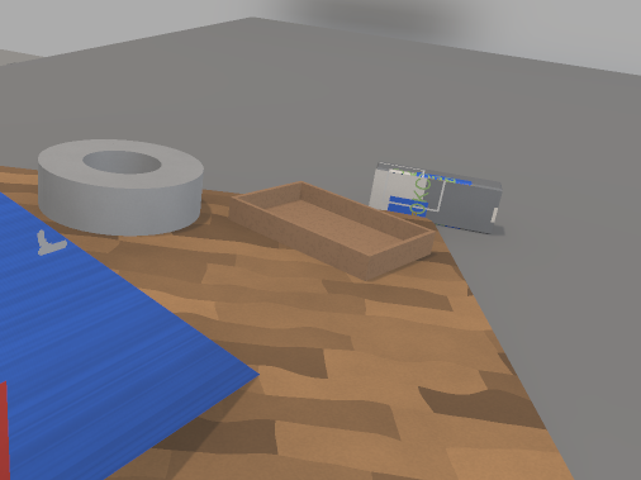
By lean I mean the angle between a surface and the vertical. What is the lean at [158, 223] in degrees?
0
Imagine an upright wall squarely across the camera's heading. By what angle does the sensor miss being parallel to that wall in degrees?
21
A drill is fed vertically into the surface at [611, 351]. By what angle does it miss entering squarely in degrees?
0
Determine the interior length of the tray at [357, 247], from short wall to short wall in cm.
7
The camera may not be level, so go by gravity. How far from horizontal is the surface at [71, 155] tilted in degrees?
0
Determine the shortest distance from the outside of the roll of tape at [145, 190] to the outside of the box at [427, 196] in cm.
8
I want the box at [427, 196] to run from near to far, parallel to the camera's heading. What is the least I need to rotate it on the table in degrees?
84
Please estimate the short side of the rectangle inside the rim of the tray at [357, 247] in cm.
4
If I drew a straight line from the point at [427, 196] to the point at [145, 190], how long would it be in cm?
13
